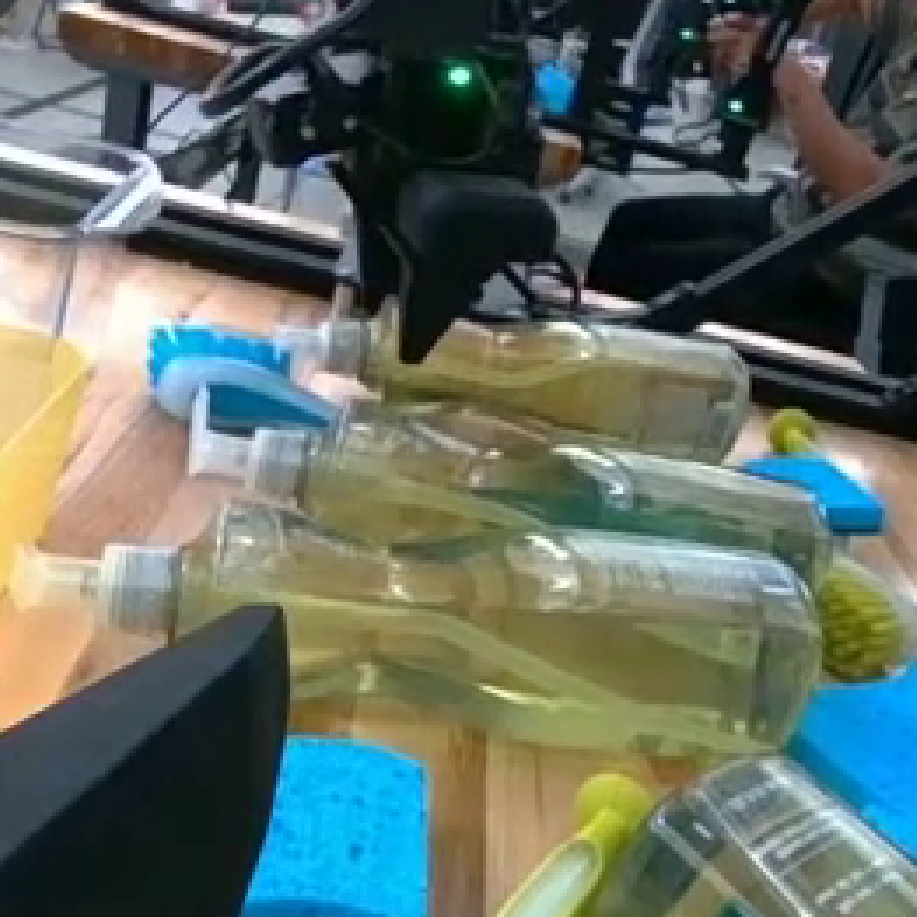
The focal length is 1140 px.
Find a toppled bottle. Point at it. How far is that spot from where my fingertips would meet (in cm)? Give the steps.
Where the fingertips would meet: pixel (665, 675), depth ≈ 11.0 cm
Toppled bottle: pixel (425, 470), depth ≈ 44.0 cm
Ahead = object depth - fingertip depth = 44.0 - 11.0 = 33.0 cm
Right of the fingertips ≈ -6.2 cm
Down from the fingertips ≈ -2.1 cm
Straight-line distance = √(ahead² + right² + down²) = √(33.0² + (-6.2)² + (-2.1)²) = 33.6 cm
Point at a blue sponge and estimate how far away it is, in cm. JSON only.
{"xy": [337, 887], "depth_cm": 29.7}
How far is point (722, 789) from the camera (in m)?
0.304
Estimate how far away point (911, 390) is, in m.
0.850
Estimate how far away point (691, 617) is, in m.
0.389
